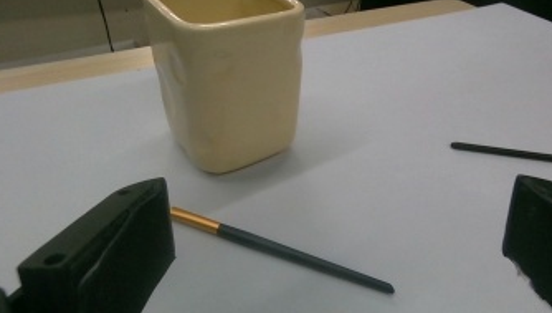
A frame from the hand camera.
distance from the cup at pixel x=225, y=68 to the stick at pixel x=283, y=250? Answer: 11.1 cm
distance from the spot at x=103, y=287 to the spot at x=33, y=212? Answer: 21.2 cm
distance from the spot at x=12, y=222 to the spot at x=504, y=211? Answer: 32.6 cm
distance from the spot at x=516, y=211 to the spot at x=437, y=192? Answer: 18.6 cm
